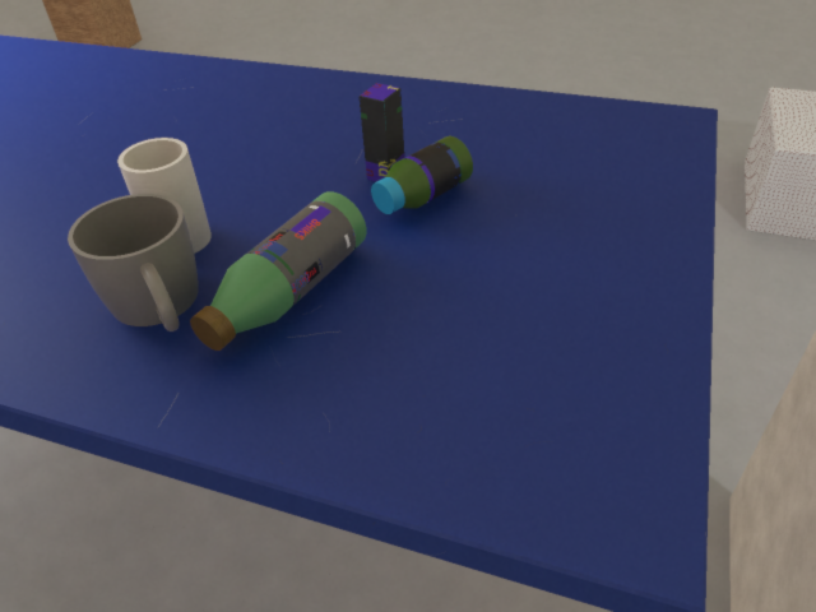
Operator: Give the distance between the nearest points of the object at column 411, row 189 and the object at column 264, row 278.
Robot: 4.3cm.
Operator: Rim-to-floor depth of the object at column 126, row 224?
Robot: 6.8cm.
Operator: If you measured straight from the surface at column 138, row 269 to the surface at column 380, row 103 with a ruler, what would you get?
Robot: 25.3cm.
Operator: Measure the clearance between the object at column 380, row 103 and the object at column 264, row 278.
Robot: 9.4cm.
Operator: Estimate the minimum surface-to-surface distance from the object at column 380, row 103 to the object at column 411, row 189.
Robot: 1.5cm.
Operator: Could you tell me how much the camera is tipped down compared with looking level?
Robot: 43 deg.
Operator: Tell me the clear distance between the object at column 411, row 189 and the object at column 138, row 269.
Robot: 16.2cm.
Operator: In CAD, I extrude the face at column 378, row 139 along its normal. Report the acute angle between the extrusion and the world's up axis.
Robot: 90 deg.
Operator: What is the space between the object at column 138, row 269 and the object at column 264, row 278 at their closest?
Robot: 0.8cm.
